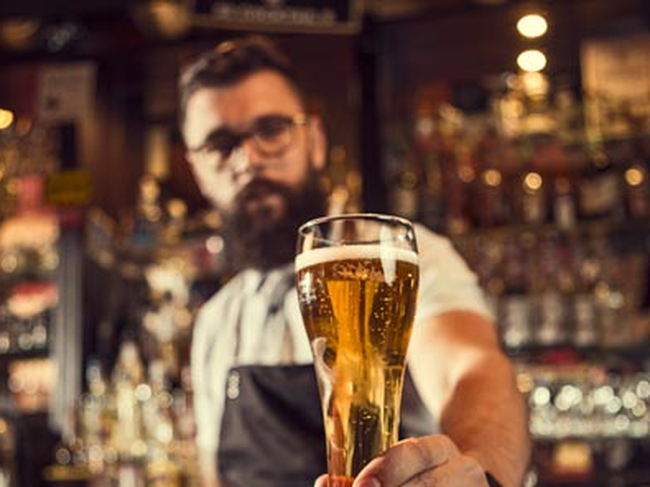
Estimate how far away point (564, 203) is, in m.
3.719
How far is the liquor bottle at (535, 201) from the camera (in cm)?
377.0
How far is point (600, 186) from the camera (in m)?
3.742
